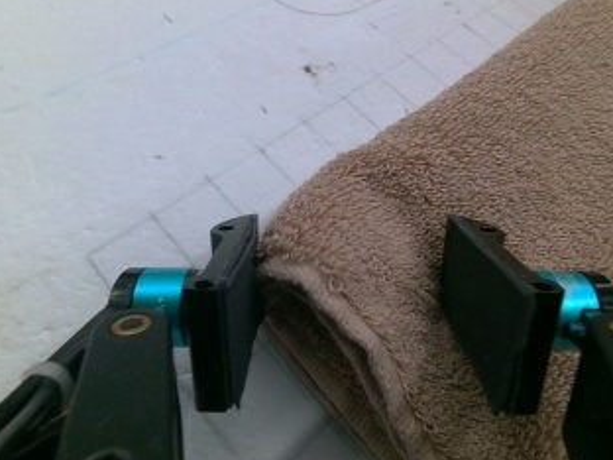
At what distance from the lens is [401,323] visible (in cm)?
9.2

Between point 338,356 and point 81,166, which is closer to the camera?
point 338,356

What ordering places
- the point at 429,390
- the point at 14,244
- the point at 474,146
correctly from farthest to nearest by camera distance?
the point at 474,146, the point at 14,244, the point at 429,390

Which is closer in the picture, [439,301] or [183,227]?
[439,301]

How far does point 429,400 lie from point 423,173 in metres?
0.059

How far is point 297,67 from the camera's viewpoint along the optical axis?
0.159 meters

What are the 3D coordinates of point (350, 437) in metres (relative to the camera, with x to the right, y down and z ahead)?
(0.009, 0.041, 0.084)

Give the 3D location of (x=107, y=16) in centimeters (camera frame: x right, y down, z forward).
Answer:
(-7.3, -7.8, 15.6)

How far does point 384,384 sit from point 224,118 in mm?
98

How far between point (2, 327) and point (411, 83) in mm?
153

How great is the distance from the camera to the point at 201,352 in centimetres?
7.1

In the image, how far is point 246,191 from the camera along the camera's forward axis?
0.128 meters

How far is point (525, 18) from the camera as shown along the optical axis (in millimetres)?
206

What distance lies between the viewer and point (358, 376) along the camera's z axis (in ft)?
0.280

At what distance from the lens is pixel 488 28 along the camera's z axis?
19.6 cm

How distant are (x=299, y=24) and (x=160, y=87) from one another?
0.214 ft

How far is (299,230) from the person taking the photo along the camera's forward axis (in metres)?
0.098

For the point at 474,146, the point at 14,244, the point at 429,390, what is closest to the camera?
the point at 429,390

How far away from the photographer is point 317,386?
0.088 m

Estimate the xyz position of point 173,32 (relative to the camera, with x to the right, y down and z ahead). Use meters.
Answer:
(-0.049, -0.073, 0.158)

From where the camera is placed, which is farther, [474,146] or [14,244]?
[474,146]

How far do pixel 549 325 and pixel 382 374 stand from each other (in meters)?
0.032

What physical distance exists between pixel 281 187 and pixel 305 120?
30 millimetres
